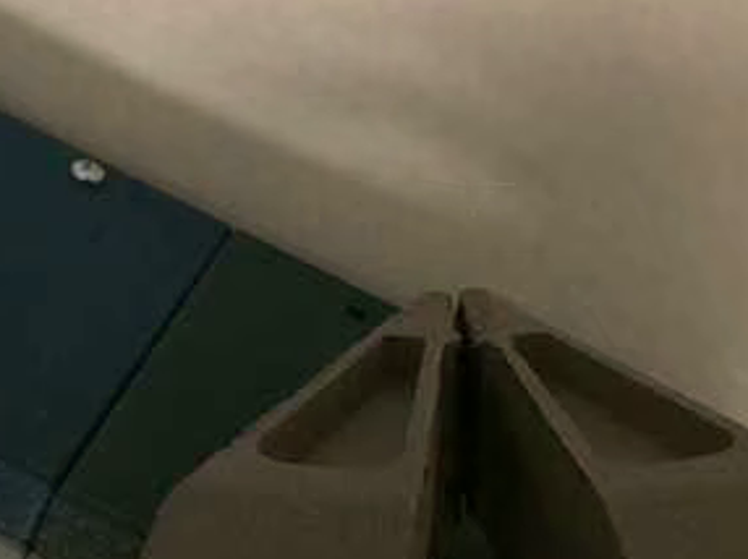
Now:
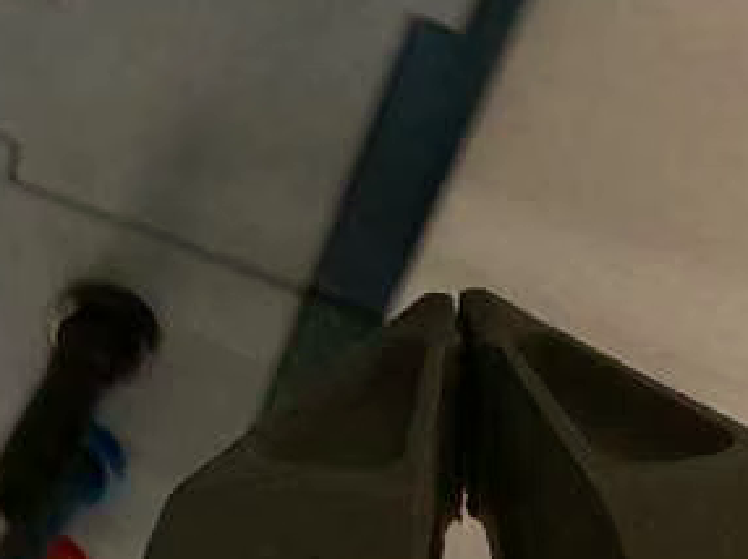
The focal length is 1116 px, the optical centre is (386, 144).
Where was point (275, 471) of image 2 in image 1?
on the gripper
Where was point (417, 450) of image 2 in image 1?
on the gripper
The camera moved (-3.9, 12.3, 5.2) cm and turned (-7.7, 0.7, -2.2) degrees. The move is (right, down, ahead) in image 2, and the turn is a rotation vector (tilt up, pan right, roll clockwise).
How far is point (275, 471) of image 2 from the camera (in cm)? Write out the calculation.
Match in image 1: it moves with the camera, so can't triangulate
Depth ≈ 8.4 cm
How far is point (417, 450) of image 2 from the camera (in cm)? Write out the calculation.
Match in image 1: it moves with the camera, so can't triangulate
Depth ≈ 9.1 cm
